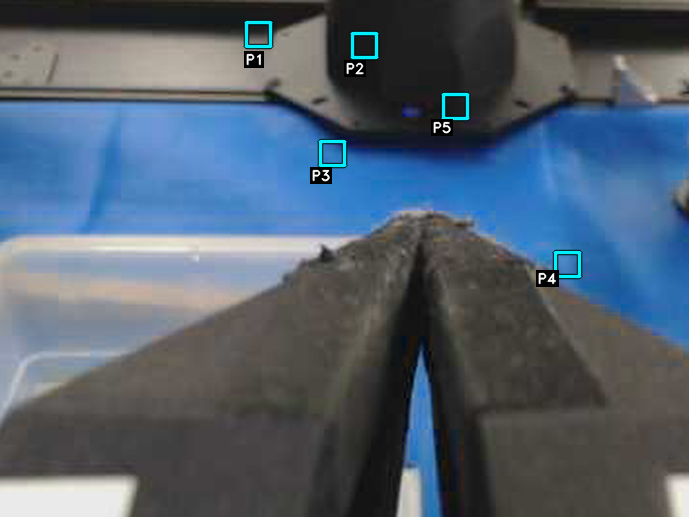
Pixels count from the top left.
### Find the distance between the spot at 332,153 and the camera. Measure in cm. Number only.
63.2

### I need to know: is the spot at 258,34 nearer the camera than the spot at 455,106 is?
Nope.

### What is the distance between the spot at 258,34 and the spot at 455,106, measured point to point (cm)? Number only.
17.0

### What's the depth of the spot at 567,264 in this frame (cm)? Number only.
54.6

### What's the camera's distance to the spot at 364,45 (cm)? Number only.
63.9

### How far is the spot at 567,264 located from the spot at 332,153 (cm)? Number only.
14.7

